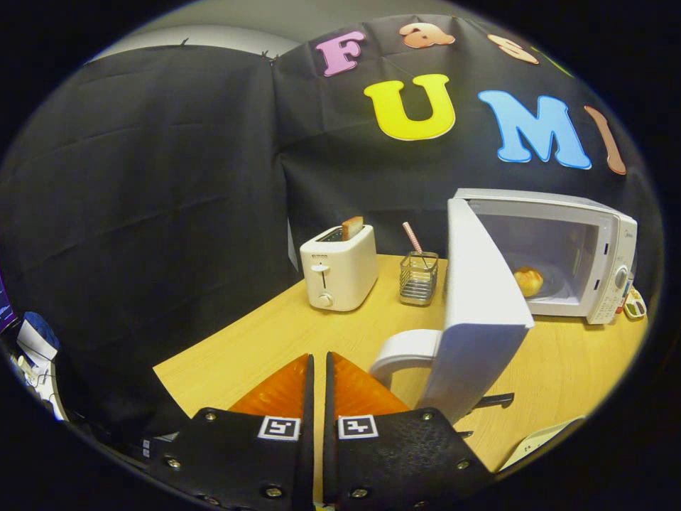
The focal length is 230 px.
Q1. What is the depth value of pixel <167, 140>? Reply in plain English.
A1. Roughly 0.514 metres.

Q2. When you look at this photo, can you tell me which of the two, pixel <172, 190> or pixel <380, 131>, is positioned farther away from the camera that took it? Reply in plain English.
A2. Farther: pixel <380, 131>

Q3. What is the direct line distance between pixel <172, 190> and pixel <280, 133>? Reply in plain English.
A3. Just about 0.550 metres.

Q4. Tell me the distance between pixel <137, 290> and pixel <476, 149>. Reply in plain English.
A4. My estimate is 1.174 metres.

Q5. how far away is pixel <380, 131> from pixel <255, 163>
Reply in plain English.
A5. I get 0.489 metres.

